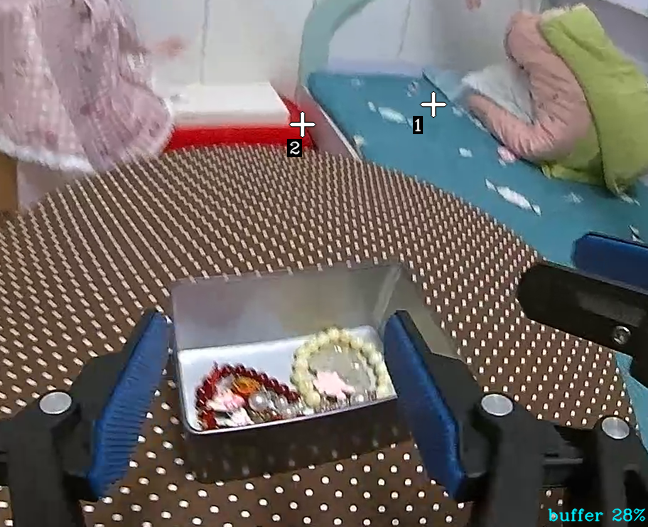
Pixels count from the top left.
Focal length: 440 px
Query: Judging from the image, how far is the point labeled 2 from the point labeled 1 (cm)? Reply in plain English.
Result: The vector from the point labeled 2 to the point labeled 1 has a length of 51 centimetres.
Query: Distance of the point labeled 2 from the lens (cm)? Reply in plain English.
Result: Along the camera's viewing axis, the point labeled 2 is 147 centimetres out.
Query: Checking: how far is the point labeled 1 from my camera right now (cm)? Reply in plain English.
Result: The camera's distance to the point labeled 1 comes out to 153 centimetres.
